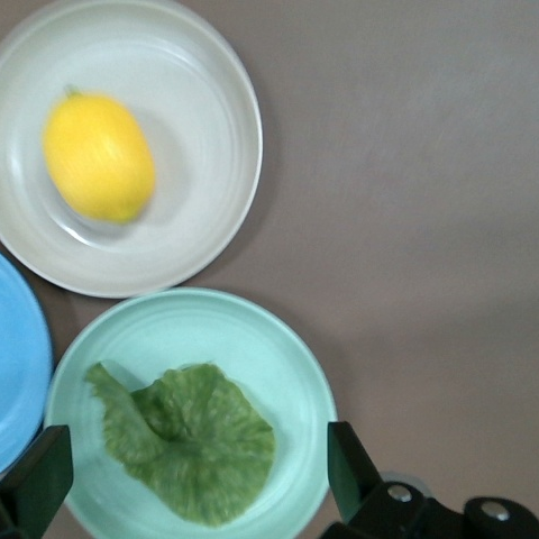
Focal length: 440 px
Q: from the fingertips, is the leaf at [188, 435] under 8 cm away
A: no
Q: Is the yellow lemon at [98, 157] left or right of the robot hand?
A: left
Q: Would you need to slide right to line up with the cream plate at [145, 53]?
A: no
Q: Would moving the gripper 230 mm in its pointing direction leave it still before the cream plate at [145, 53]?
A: no
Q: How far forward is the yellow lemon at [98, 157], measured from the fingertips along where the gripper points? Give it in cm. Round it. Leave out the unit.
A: 9
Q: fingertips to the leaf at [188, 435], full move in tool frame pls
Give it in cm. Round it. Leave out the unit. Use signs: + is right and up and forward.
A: [-2, -6, 12]
